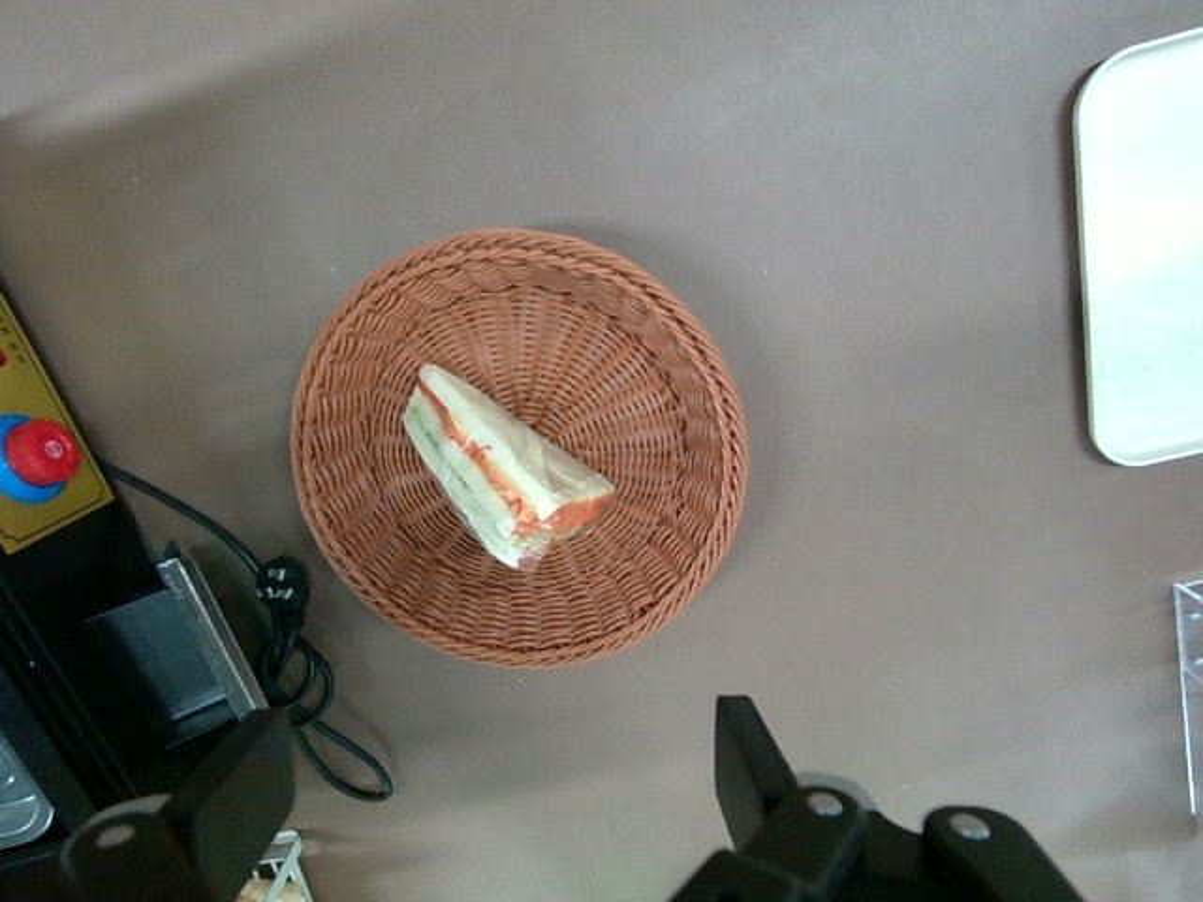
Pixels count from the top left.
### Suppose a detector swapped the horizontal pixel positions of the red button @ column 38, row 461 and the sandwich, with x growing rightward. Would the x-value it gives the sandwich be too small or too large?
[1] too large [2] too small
[2]

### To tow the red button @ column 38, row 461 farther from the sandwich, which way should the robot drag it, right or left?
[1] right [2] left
[2]

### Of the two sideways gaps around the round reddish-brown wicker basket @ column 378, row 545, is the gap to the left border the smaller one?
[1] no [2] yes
[2]

